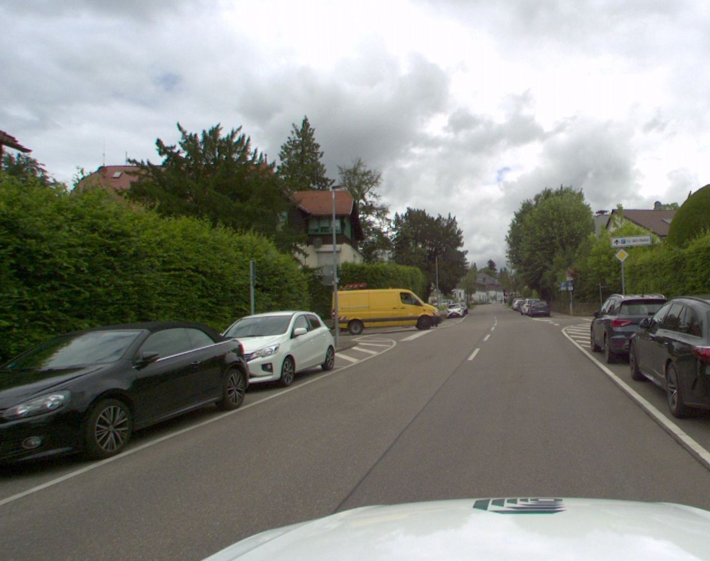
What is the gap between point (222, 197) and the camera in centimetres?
3465

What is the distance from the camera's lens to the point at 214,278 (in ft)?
54.8

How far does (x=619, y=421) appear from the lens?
600cm

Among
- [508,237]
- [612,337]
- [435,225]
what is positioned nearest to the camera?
[612,337]

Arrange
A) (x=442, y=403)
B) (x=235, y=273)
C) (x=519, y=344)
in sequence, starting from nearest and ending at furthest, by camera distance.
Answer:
1. (x=442, y=403)
2. (x=519, y=344)
3. (x=235, y=273)

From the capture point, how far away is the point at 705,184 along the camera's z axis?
16.2 m

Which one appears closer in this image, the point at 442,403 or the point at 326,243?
the point at 442,403

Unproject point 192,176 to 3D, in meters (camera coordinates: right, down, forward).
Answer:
(-9.30, -6.33, 38.33)

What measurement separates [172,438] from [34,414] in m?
1.44

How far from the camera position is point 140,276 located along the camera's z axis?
13516 mm

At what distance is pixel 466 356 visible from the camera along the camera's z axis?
1415 centimetres

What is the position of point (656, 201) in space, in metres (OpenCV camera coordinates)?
(31.61, -8.35, 52.01)

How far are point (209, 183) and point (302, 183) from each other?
26.0 m

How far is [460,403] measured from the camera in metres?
7.78

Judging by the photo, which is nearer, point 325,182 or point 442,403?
point 442,403

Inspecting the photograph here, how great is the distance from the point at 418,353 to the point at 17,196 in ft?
30.3

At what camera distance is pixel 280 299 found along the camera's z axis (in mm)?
20447

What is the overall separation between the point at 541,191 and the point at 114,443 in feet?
219

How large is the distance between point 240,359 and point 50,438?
4.42 metres

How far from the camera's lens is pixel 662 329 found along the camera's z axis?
22.8 ft

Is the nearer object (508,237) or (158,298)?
(158,298)

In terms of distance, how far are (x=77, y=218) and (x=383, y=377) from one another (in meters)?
6.90

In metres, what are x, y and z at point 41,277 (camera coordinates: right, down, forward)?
(-5.31, -0.05, 11.86)
